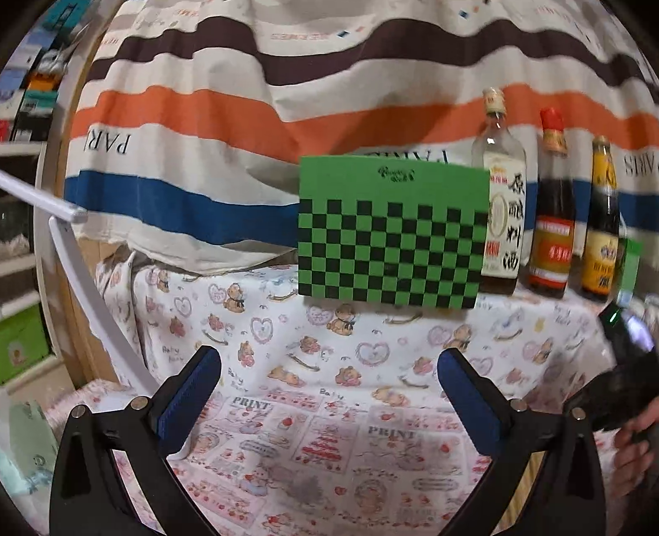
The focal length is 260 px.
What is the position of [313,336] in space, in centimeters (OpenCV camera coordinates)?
(-1.8, 7.5, 27.7)

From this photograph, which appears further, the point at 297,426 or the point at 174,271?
the point at 174,271

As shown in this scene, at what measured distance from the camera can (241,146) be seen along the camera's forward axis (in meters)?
0.270

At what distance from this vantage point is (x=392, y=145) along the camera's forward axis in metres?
0.319

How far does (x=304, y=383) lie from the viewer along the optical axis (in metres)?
0.293

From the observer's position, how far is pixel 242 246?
0.325 m

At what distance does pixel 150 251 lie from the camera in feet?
0.952

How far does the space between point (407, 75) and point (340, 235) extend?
8.75 inches

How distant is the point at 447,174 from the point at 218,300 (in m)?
0.285

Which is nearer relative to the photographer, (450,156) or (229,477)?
(229,477)

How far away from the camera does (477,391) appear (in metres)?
0.069

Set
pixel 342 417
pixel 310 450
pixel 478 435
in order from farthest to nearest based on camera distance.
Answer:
pixel 342 417
pixel 310 450
pixel 478 435

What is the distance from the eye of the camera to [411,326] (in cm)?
25.1

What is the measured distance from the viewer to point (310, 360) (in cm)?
28.5

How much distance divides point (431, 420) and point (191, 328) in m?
0.337

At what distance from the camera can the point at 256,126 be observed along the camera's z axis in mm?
264

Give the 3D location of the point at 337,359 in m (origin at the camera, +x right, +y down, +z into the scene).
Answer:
(0.009, 0.103, 0.276)

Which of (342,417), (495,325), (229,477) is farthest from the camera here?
(342,417)

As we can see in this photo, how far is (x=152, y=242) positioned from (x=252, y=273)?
5.88 inches

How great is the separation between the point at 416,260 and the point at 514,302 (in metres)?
0.139

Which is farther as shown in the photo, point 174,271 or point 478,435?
point 174,271

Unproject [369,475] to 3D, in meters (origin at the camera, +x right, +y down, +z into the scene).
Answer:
(0.038, 0.189, 0.175)

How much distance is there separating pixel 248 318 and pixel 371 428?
0.631 feet
